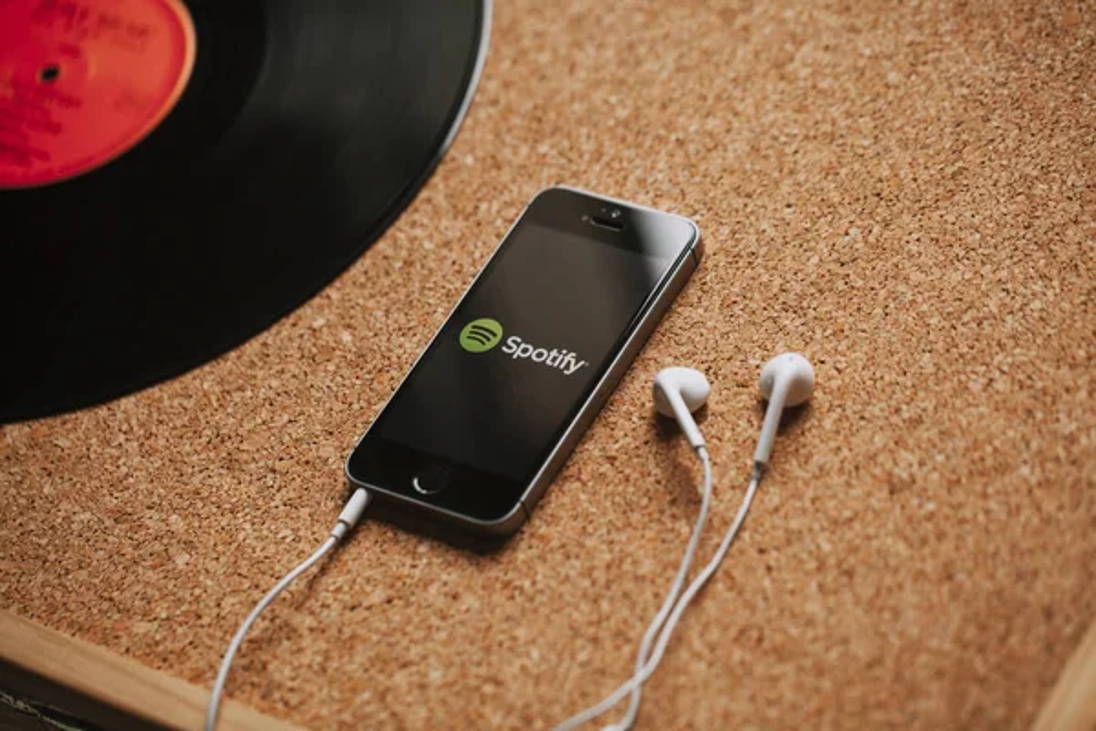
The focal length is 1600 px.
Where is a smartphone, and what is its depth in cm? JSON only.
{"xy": [526, 360], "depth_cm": 49.4}
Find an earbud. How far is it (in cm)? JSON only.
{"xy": [782, 393], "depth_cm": 46.9}
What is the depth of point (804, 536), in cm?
45.8
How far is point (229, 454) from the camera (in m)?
0.51
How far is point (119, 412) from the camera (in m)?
0.52
